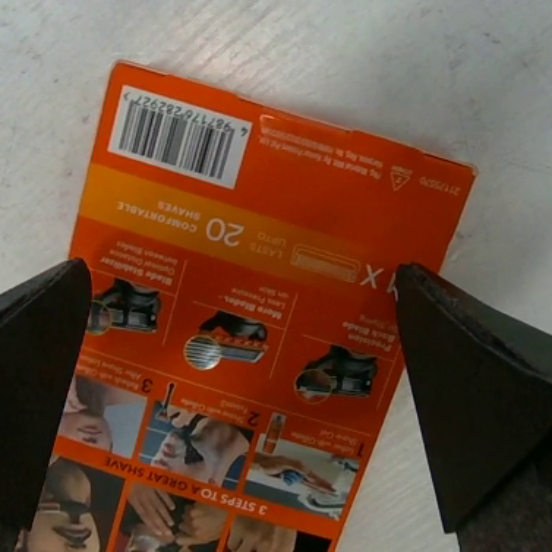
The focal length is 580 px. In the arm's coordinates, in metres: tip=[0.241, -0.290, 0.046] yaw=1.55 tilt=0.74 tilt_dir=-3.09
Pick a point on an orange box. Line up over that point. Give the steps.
Orange box: at (245, 230)
Where the gripper would land: (246, 268)
Offset right in the picture ≈ -0.001 m
Offset up in the picture ≈ 0.010 m
Picture right, in the arm's axes = (cos(yaw), sin(yaw)) = (cos(1.55), sin(1.55)) = (0.021, 1.000)
Picture up, in the arm's axes = (-sin(yaw), cos(yaw)) = (-1.000, 0.021)
Move = offset right · picture right + offset up · picture up = -0.001 · (0.021, 1.000) + 0.010 · (-1.000, 0.021) = (-0.010, -0.001) m
New position = tip + move = (0.241, -0.290) + (-0.010, -0.001) = (0.231, -0.291) m
Distance to move = √((-0.010)² + (-0.001)²) = 0.010 m
Lined up before the move (within 0.02 m)? 0.010 < 0.02, so yes
